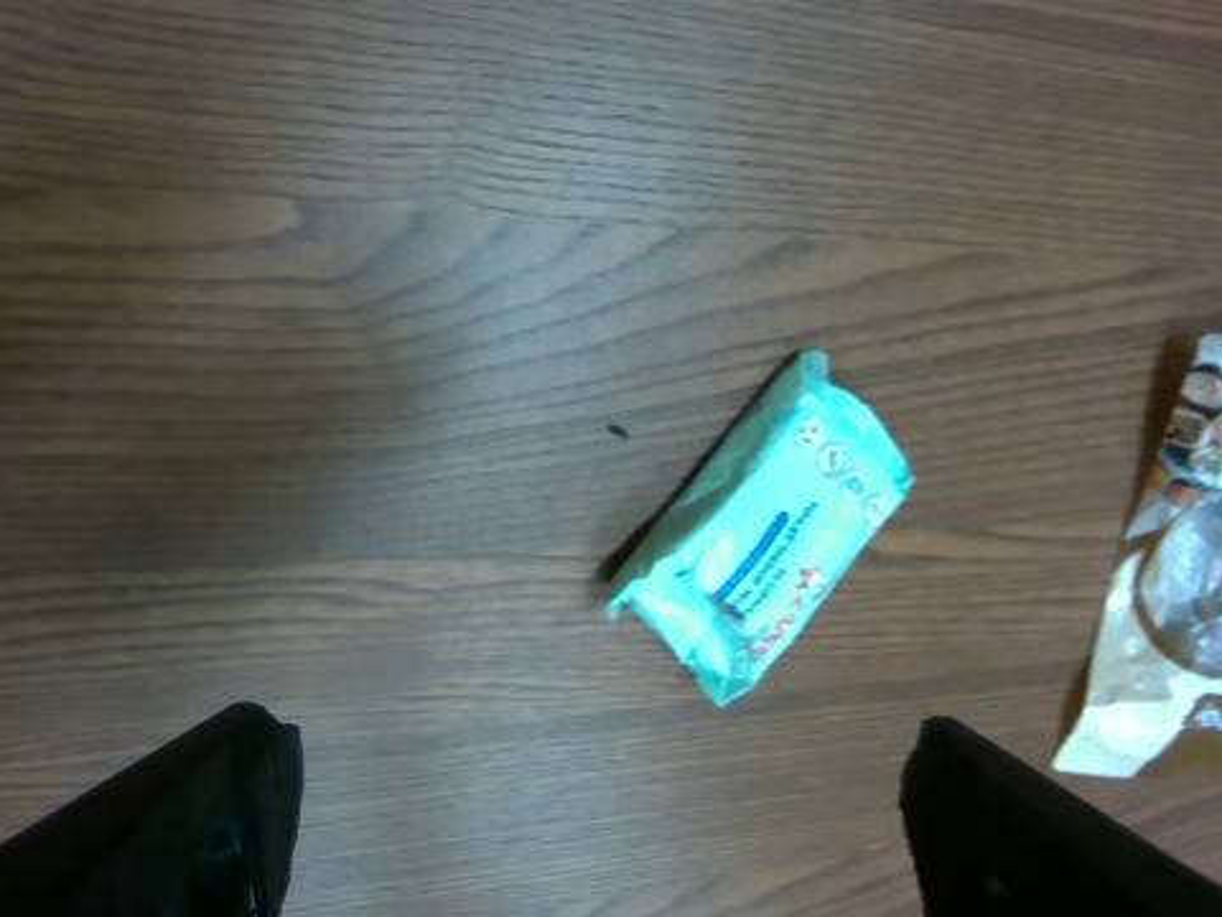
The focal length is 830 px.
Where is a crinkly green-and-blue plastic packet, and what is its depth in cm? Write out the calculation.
Pixel: (729, 574)
Edges: (670, 648), (864, 409)
Size in pixels = sqrt((864 - 670)^2 + (648 - 409)^2) = 308 px
True size: about 11.9 cm
Depth = focal length * true size / size in pixels = 830 * 11.9 / 308 = 32.1 cm
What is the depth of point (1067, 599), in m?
0.399
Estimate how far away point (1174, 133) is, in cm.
35.5
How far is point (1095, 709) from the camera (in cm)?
40.4
